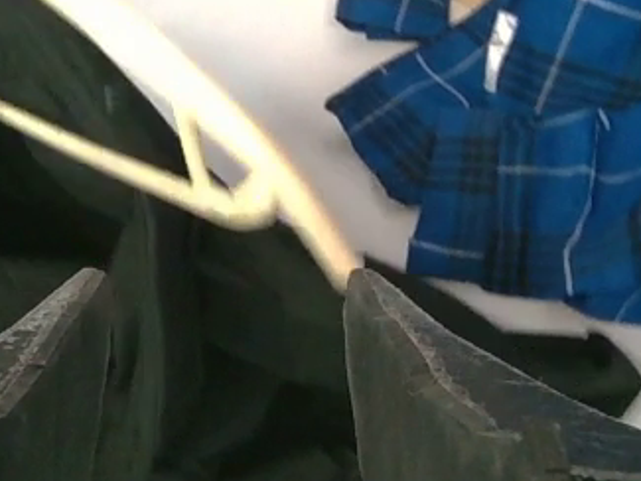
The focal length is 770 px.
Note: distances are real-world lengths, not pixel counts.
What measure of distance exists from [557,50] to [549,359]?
230 millimetres

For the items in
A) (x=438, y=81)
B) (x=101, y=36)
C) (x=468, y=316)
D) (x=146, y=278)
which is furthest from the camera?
(x=438, y=81)

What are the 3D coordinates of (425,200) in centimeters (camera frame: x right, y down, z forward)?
(7.2, -2.9, 55.0)

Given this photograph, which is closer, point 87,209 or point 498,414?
point 498,414

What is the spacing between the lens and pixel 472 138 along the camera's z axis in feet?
1.776

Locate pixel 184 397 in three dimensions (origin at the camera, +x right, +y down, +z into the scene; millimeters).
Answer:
(-57, 65, 320)

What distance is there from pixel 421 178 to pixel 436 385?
0.493 meters

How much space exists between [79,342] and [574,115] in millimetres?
476

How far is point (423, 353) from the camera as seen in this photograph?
10.2 cm

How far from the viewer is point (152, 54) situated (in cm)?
20.1

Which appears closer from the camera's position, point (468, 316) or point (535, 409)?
point (535, 409)

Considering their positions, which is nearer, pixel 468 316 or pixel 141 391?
pixel 141 391

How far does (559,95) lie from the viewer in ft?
1.865

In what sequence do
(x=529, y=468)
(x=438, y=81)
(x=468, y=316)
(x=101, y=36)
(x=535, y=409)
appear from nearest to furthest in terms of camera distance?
(x=529, y=468), (x=535, y=409), (x=101, y=36), (x=468, y=316), (x=438, y=81)

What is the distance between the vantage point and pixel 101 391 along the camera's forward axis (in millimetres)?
134

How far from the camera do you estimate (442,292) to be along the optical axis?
51.6 centimetres

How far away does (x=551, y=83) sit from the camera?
57.1cm

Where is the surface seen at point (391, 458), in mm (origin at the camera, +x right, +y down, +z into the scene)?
(9, 30, 109)

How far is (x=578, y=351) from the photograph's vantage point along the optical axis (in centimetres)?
47.0

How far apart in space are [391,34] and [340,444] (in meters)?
0.404

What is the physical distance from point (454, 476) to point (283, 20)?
2.241ft

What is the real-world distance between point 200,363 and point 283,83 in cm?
39.1

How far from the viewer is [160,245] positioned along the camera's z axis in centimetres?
28.6
